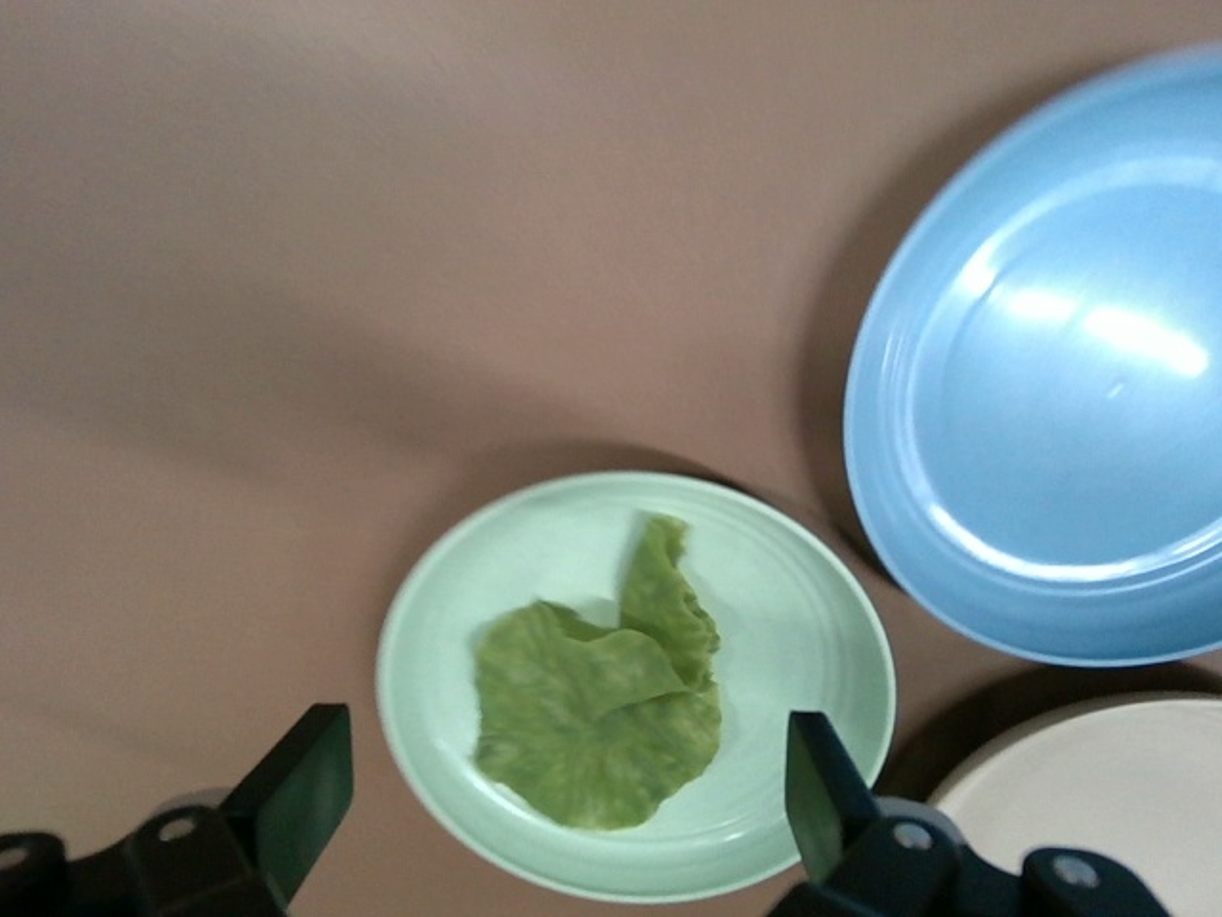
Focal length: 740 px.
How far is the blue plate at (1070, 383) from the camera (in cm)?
24.7
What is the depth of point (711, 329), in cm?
25.9
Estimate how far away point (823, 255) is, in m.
0.248
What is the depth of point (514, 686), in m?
0.302
